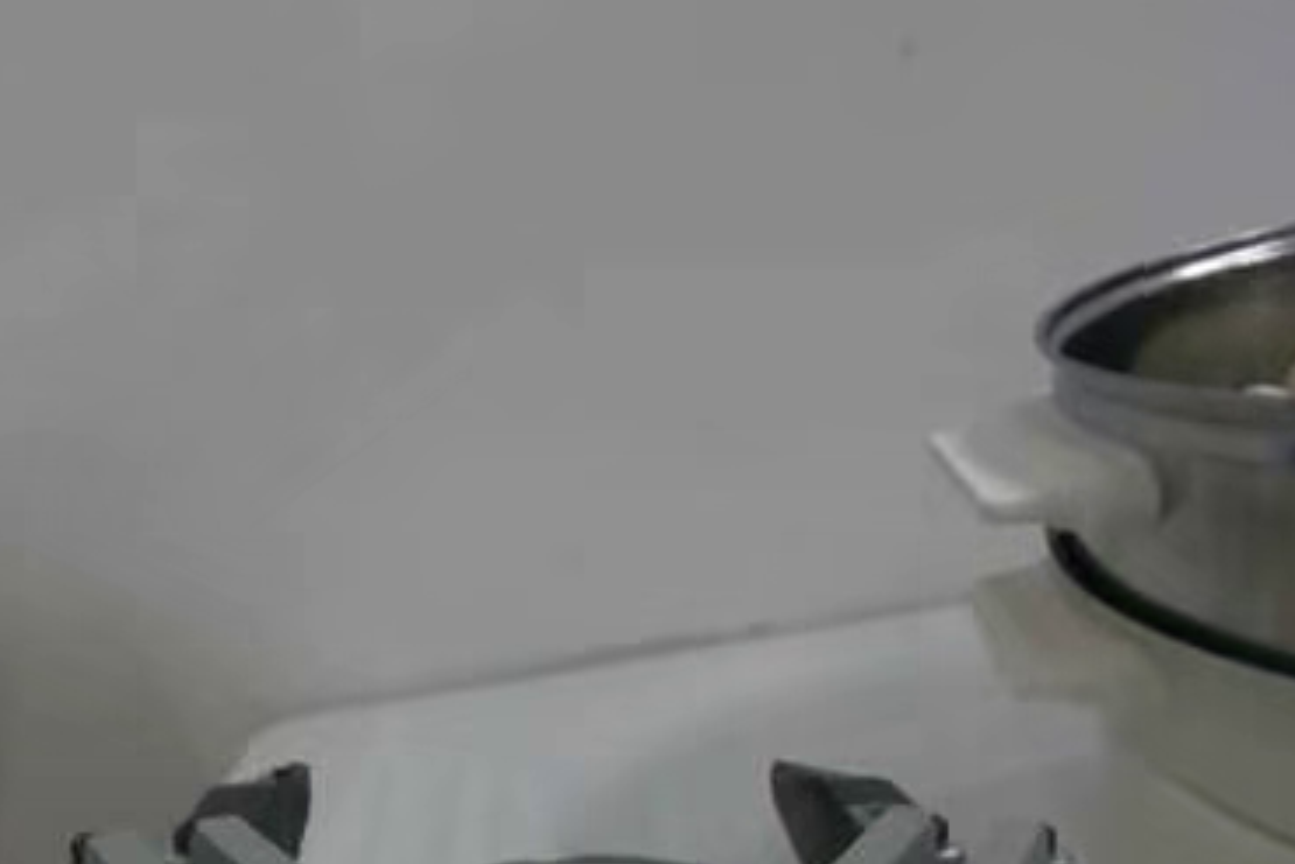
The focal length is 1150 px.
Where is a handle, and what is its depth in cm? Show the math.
Position in the image: (1044, 473)
Edges: (943, 465), (1146, 465)
Size in the image = 1146 − 943 = 203 px
Actual size ≈ 5.9 cm
Depth = focal length × actual size / size in the image = 1150 × 5.9 / 203 = 33.4 cm
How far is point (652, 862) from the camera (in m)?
0.516
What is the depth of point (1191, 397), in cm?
28.8
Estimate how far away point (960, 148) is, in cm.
64.0
